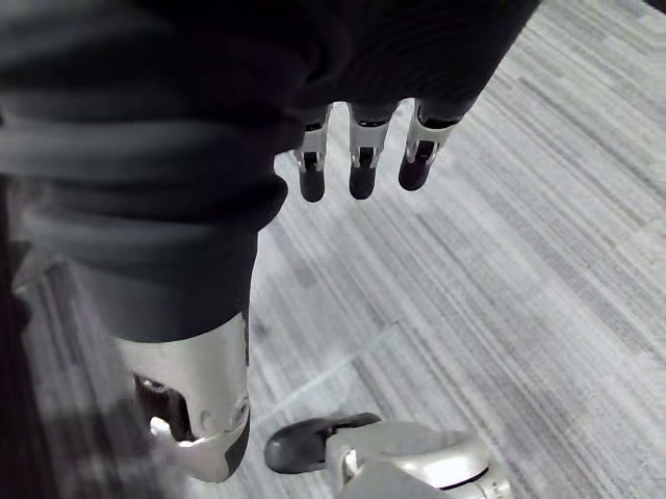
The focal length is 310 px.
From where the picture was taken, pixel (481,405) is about 518 millimeters away.
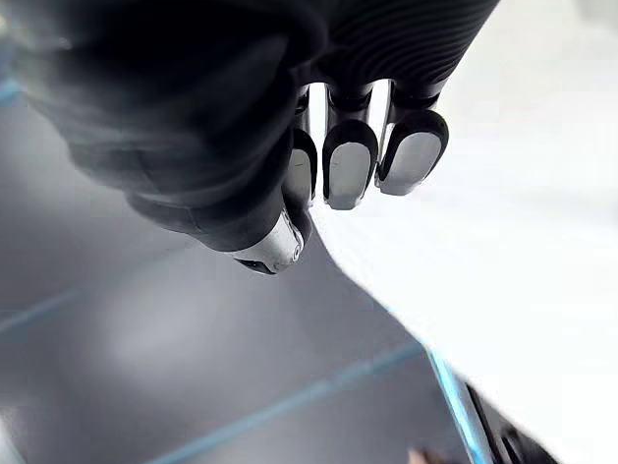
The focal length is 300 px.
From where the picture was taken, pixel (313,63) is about 70 millimeters away.
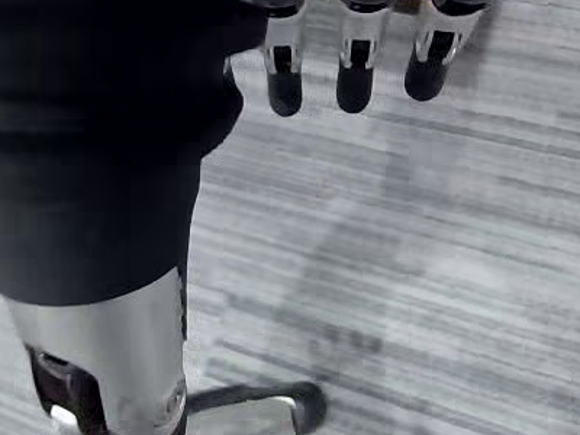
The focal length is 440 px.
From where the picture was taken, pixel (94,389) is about 79 millimeters away.
